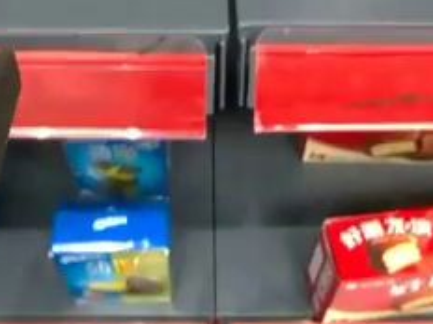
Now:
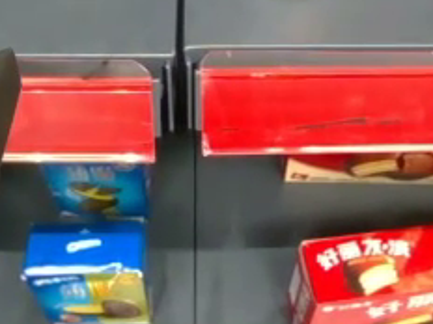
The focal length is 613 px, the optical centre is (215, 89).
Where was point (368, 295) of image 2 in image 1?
[391, 273]
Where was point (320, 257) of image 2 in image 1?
[343, 236]
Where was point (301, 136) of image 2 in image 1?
[353, 114]
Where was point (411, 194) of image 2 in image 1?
[431, 174]
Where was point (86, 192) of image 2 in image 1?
[107, 171]
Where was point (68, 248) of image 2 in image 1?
[95, 226]
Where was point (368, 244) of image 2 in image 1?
[391, 223]
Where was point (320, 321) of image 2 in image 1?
[341, 298]
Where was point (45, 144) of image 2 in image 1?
[96, 120]
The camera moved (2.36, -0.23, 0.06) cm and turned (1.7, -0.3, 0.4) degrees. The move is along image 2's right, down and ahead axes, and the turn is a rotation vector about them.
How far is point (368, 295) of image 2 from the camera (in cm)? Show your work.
Match in image 1: (391, 273)
Lens distortion: small
Corrected for the turn = (391, 273) rotated by (-1.7, 0.3, -0.4) degrees = (398, 292)
Parallax in x = 398 − 368 = 30 px
Pixels from centre = 398 − 215 = 183 px
Depth = (focal length × move right − pixels from centre × move ahead) ÷ parallax = (613 × 2.36 − 183 × 0.06) ÷ 30 = (1446.68 − 10.98) ÷ 30 = 1435.7 ÷ 30 = 47.9 cm
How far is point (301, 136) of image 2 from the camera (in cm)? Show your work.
Match in image 1: (353, 114)
Lens distortion: small
Corrected for the turn = (353, 114) rotated by (-1.7, 0.3, -0.4) degrees = (357, 131)
Parallax in x = 357 − 301 = 56 px
Pixels from centre = 357 − 215 = 142 px
Depth = (focal length × move right − pixels from centre × move ahead) ÷ parallax = (613 × 2.36 − 142 × 0.06) ÷ 56 = (1446.68 − 8.52) ÷ 56 = 1438.16 ÷ 56 = 25.7 cm
